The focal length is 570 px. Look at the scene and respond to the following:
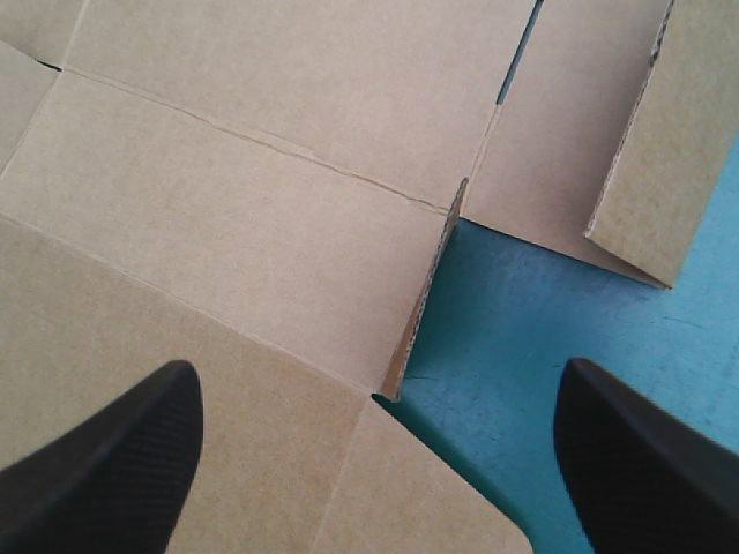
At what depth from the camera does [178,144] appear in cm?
33.9

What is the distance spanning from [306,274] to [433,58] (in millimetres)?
134

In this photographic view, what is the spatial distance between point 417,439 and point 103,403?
184 millimetres

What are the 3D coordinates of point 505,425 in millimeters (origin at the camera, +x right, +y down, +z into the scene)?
(66, 84, 276)

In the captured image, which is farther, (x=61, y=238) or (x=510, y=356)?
(x=61, y=238)

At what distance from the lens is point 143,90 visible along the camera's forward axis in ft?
1.152

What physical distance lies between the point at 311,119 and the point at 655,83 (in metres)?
0.183

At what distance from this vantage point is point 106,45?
1.189 ft

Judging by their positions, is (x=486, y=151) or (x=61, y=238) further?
(x=61, y=238)

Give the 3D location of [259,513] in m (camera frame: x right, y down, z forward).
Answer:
(-0.057, 0.138, 0.301)

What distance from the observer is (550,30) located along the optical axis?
0.290m

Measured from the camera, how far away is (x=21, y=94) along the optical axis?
0.365m

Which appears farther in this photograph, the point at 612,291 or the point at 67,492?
the point at 612,291

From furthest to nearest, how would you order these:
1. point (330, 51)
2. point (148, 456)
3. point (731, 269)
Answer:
point (330, 51) → point (731, 269) → point (148, 456)

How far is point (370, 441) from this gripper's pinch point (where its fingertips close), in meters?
0.179

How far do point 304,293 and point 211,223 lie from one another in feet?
0.229

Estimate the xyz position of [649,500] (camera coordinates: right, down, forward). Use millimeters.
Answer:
(42, 37, 85)

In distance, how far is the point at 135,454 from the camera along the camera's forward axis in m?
0.092

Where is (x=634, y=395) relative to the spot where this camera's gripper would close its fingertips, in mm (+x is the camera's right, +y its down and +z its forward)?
(46, -6, -20)

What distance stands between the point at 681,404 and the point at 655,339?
3.0cm

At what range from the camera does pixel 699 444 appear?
86 mm

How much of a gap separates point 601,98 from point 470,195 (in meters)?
0.077

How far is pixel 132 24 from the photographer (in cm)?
35.8

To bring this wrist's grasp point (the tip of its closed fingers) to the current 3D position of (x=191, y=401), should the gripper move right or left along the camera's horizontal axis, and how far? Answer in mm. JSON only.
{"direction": "left", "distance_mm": 37}

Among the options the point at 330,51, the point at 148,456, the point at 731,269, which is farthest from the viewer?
the point at 330,51

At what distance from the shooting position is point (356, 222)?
305 mm

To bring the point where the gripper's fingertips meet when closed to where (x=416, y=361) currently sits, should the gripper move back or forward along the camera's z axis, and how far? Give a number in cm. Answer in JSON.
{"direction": "forward", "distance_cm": 16.8}
